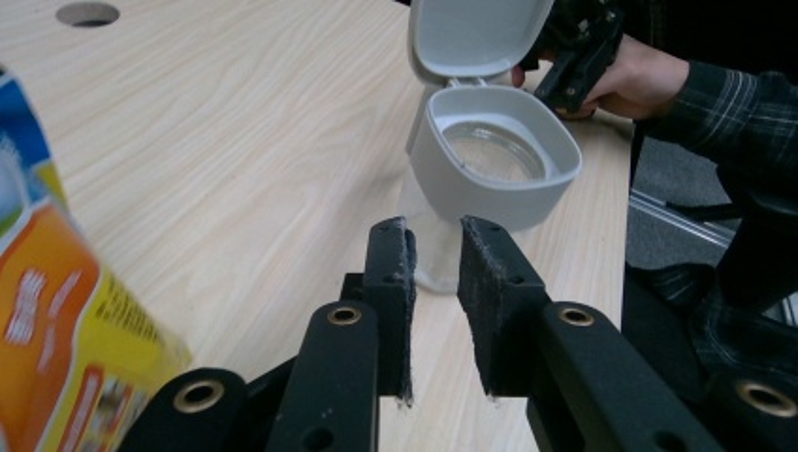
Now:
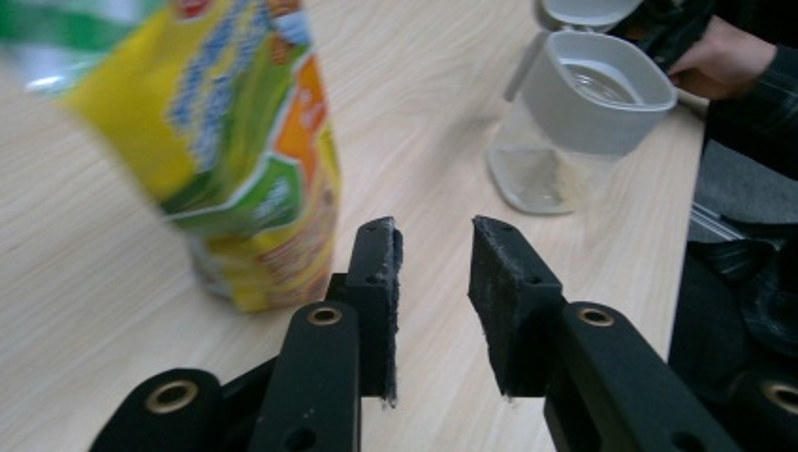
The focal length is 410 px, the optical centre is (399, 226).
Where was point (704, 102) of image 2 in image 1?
[628, 121]
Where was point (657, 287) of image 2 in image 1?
hidden
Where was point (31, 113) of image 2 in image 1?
out of view
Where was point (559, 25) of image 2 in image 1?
[445, 79]
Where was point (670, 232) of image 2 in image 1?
[606, 284]
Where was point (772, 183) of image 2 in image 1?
[708, 163]
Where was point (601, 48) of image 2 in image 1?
[496, 100]
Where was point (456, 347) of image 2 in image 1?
out of view
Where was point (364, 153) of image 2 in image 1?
[242, 245]
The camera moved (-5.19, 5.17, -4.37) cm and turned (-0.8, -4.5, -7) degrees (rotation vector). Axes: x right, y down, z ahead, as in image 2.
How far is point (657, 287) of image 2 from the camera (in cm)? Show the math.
Match in image 1: hidden, so can't triangulate
Estimated depth: about 28.7 cm
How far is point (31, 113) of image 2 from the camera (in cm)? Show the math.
Match in image 1: out of view, so can't triangulate
Estimated depth: about 27.0 cm
